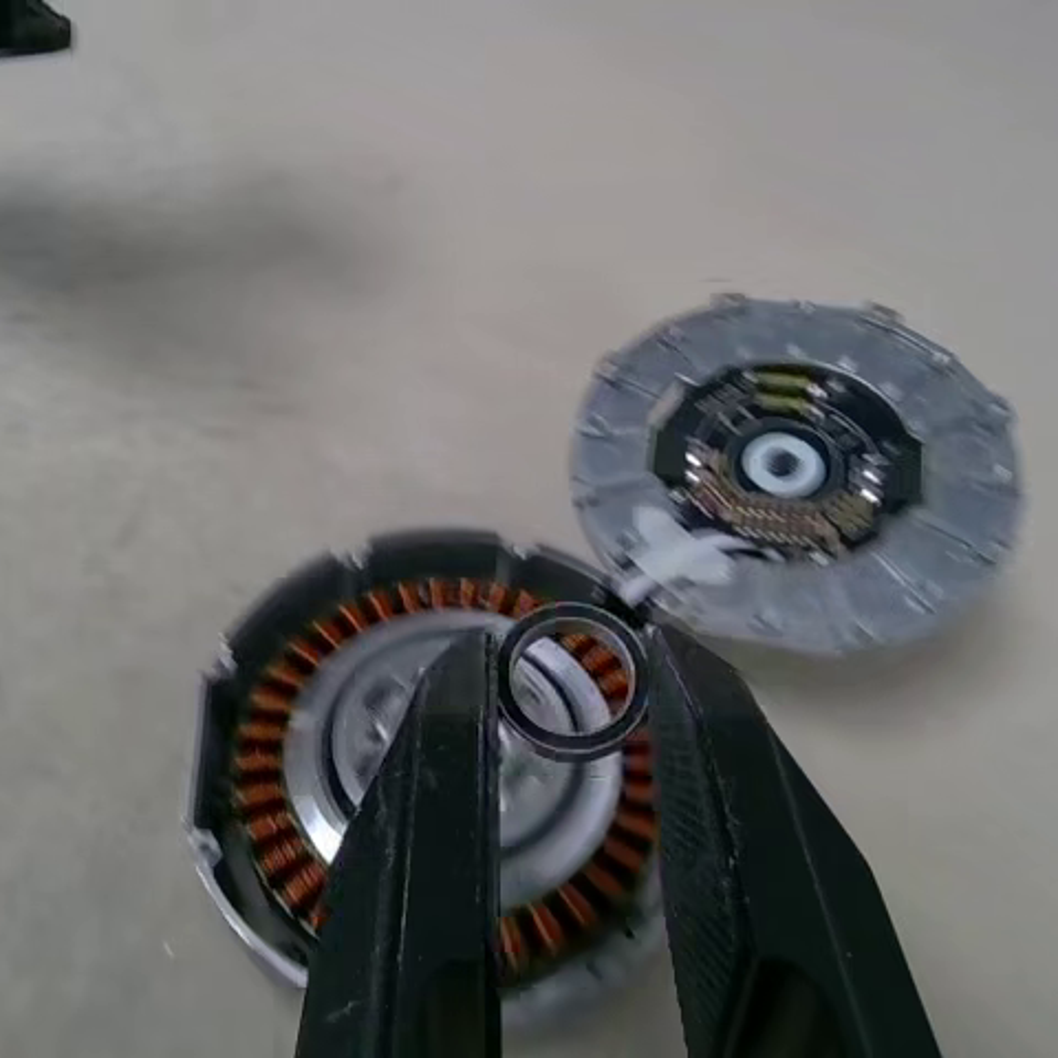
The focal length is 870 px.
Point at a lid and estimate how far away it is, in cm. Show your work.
Location: (796, 463)
Edge pixels: (571, 461), (1020, 491)
Size in pixels = sqrt((1020 - 571)**2 + (491 - 461)**2) = 450 px
Real size ~ 8.6 cm
Depth = focal length * real size / size in pixels = 870 * 8.6 / 450 = 16.6 cm
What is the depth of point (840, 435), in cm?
18.3
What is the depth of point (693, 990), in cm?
7.2
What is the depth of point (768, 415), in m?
0.189
